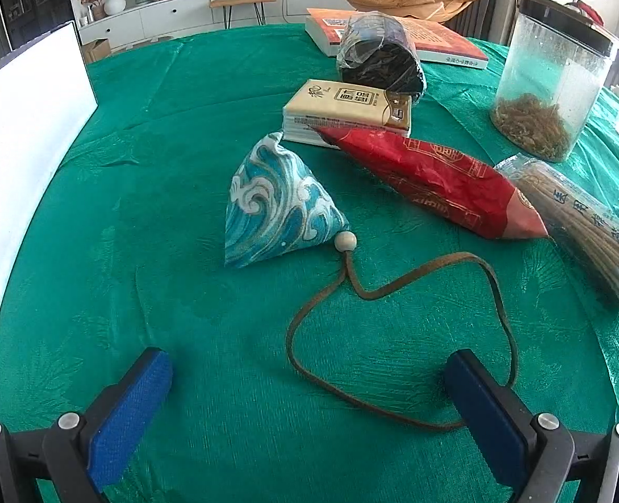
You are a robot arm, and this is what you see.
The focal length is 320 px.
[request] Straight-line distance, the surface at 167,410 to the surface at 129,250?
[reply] around 0.081 m
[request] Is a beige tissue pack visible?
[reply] yep
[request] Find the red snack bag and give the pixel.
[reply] 433,179
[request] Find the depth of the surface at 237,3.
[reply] around 1.773 m
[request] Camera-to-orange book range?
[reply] around 0.305 m
